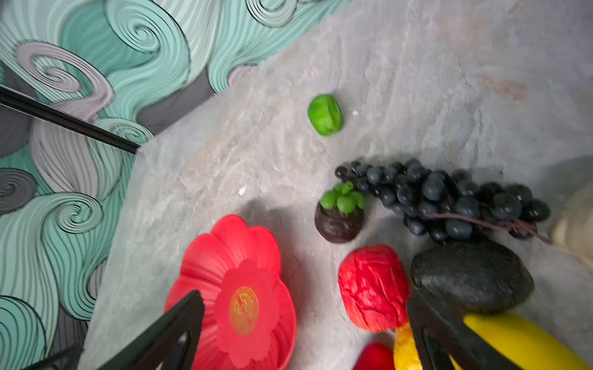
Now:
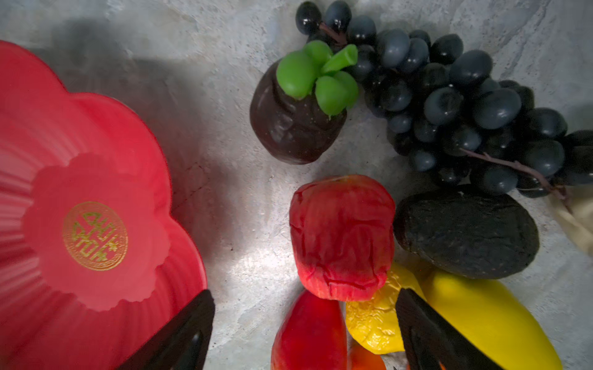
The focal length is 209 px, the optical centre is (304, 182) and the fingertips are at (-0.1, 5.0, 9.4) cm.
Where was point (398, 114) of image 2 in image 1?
[392, 205]
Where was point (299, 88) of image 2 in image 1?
[330, 204]
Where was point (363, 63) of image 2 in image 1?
[363, 185]
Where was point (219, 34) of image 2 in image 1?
[303, 189]
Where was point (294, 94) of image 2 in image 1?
[328, 208]
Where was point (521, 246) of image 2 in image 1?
[495, 272]
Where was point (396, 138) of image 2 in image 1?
[403, 219]
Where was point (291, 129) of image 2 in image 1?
[331, 224]
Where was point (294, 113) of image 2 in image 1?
[330, 216]
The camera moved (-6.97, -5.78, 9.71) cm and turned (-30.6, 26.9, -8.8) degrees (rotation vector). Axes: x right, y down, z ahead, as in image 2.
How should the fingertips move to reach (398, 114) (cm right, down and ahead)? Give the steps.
Same point in image 1: (392, 205)
Lens distortion: small
With the camera's turn undone = (392, 205) rotated by (30.6, -26.9, 8.8) degrees = (294, 95)
Disparity in x = 294 - 398 = -104 px
Pixels from centre = 294 - 304 = -10 px
Depth = (focal length · move right - pixels from centre · move ahead) / disparity = (209 · (-6.97) - (-10) · 9.71) / (-104) = (-1456.73 - (-97.1)) / (-104) = -1359.63 / (-104) = 13.1 cm
Right of the camera ≈ 5.9 cm
Down from the camera ≈ -4.0 cm
From the fingertips = (right, down, depth) - fingertips = (5.9, -4.0, 13.1) - (-0.1, 5.0, 9.4) = (6.0, -9.0, 3.7) cm
Between the fingers? no
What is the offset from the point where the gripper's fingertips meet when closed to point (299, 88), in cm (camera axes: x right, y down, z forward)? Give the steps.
Same point in image 1: (330, 204)
Lens distortion: small
With the camera's turn undone = (330, 204) rotated by (30.6, -26.9, 8.8) degrees = (230, 78)
Disparity in x = 230 - 299 = -69 px
Pixels from centre = 230 - 304 = -74 px
Depth = (focal length · move right - pixels from centre · move ahead) / disparity = (209 · (-6.97) - (-74) · 9.71) / (-69) = (-1456.73 - (-718.54)) / (-69) = -738.19 / (-69) = 10.7 cm
Right of the camera ≈ -0.3 cm
Down from the camera ≈ -4.5 cm
From the fingertips = (right, down, depth) - fingertips = (-0.3, -4.5, 10.7) - (-0.1, 5.0, 9.4) = (-0.2, -9.5, 1.3) cm
Between the fingers? no
